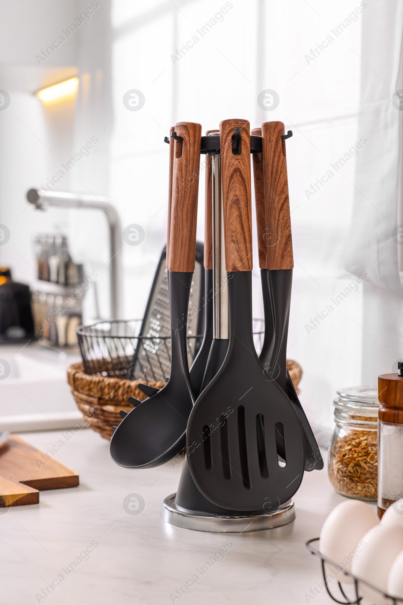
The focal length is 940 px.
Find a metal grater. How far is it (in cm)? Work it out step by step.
Location: (161, 323)
Edges: (140, 379), (198, 241)
Span in the image = √((198 − 140)² + (379 − 241)²) = 150 px
Actual span ≈ 17.5 cm
Distance = focal length × actual span ÷ span in the image = 940 × 17.5 ÷ 150 = 109.7 cm
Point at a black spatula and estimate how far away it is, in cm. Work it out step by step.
Location: (240, 389)
Edges: (234, 120), (246, 510)
Span in the image = √((246 − 234)² + (510 − 120)²) = 390 px
Actual span ≈ 32.0 cm
Distance = focal length × actual span ÷ span in the image = 940 × 32.0 ÷ 390 = 77.1 cm
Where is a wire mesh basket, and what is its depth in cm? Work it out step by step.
Location: (136, 348)
Edges: (80, 350), (261, 343)
Span in the image = √((261 − 80)² + (350 − 343)²) = 181 px
Actual span ≈ 21.5 cm
Distance = focal length × actual span ÷ span in the image = 940 × 21.5 ÷ 181 = 111.7 cm
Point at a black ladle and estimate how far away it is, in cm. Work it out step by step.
Location: (177, 396)
Edges: (150, 466), (196, 124)
Span in the image = √((196 − 150)² + (466 − 124)²) = 345 px
Actual span ≈ 29.8 cm
Distance = focal length × actual span ÷ span in the image = 940 × 29.8 ÷ 345 = 81.2 cm
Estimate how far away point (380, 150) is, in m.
0.964
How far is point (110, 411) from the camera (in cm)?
97.3
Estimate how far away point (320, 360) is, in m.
1.079
